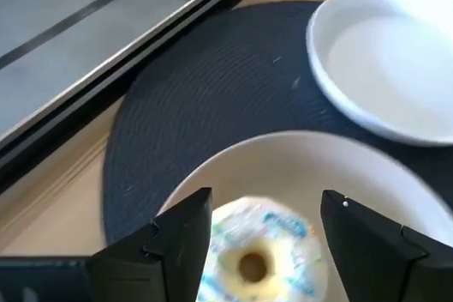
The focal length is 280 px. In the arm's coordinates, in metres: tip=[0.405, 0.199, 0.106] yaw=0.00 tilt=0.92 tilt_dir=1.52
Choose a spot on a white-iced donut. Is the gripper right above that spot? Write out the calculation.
White-iced donut: at (254, 259)
Spot straight below the gripper: (260, 243)
Error right in the image ≈ -0.004 m
Error up in the image ≈ -0.008 m
Image right, in the arm's axes = (cos(yaw), sin(yaw)) = (cos(0.00), sin(0.00)) = (1.000, 0.000)
Image up, in the arm's axes = (-sin(yaw), cos(yaw)) = (0.000, 1.000)
Move = error right · image right + error up · image up = -0.004 · (1.000, 0.000) + (-0.008) · (0.000, 1.000) = (-0.004, -0.008) m
Goal = tip + move = (0.405, 0.199) + (-0.004, -0.008) = (0.401, 0.191) m
Distance to move = √((-0.004)² + (-0.008)²) = 0.009 m
Lined up (within 0.02 m)? 0.009 < 0.02, so yes
